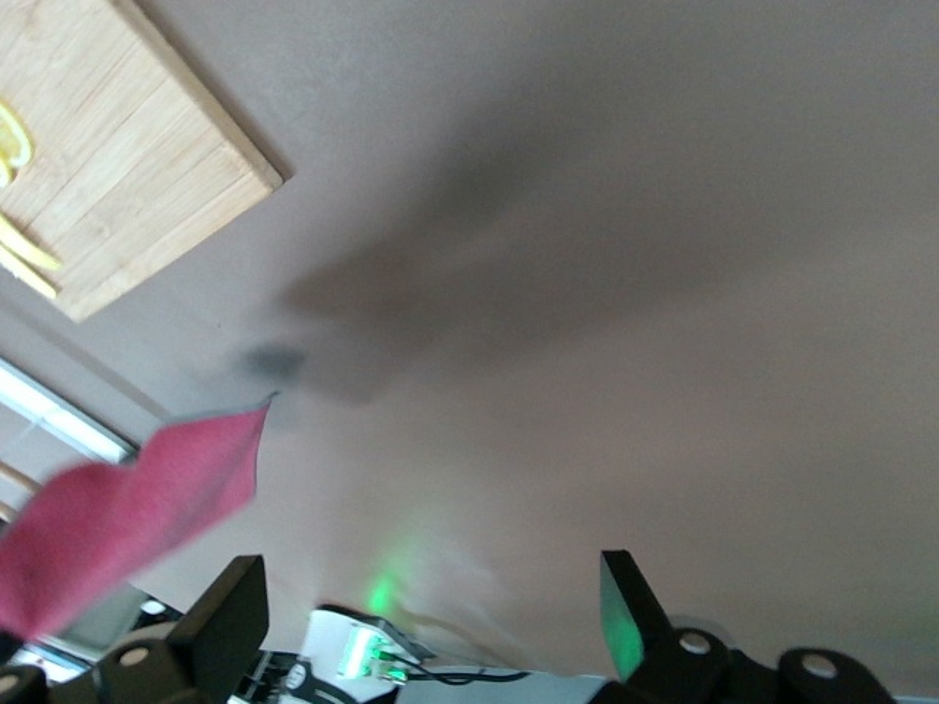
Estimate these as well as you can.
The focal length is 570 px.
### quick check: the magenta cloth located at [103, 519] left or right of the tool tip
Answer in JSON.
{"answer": "left"}

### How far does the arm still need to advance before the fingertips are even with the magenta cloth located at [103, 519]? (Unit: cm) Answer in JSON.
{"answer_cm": 21}

